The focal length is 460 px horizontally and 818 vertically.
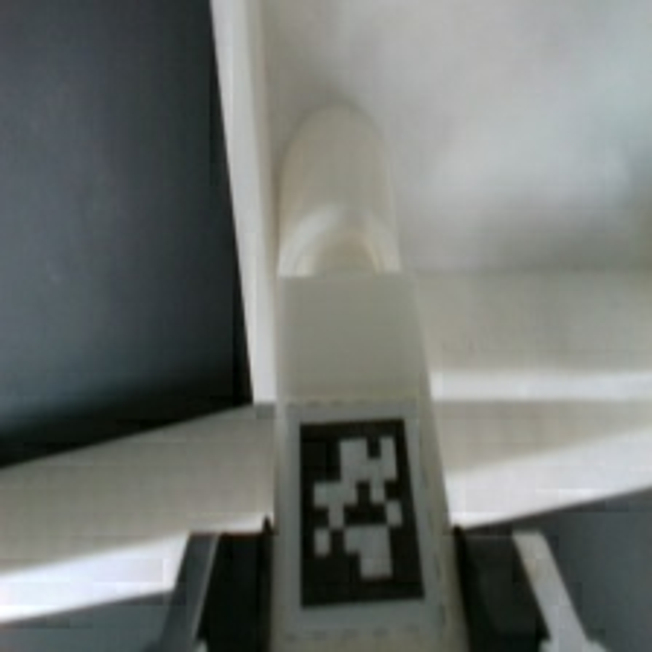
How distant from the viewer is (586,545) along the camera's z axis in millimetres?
239

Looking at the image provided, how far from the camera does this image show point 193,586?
2.83 inches

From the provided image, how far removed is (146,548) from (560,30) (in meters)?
0.164

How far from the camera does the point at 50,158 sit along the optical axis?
140mm

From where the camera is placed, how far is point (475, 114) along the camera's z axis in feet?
0.437

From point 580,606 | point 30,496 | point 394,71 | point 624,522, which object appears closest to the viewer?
point 394,71

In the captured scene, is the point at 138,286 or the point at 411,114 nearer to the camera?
the point at 411,114

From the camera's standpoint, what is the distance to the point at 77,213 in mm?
148

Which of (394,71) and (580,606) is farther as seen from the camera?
(580,606)

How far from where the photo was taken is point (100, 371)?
7.02 inches

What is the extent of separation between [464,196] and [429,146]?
0.016 metres

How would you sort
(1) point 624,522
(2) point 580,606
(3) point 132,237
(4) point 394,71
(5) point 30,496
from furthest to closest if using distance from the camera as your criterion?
(2) point 580,606 → (1) point 624,522 → (5) point 30,496 → (3) point 132,237 → (4) point 394,71

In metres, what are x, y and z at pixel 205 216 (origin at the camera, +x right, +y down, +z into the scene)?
(-0.041, -0.019, 0.150)

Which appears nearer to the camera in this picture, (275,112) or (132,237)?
(275,112)

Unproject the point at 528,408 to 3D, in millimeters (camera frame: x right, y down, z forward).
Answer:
(66, 17, 154)

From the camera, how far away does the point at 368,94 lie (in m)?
0.130

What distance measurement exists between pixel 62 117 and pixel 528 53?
133mm

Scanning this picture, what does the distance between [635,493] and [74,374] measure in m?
0.252

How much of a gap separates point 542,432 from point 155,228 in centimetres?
13.3

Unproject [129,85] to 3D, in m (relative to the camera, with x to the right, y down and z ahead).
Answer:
(-0.057, -0.037, 0.131)

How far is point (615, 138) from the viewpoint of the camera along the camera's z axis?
13.7cm

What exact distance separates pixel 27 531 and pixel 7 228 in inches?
2.79

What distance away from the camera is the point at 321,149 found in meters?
0.129
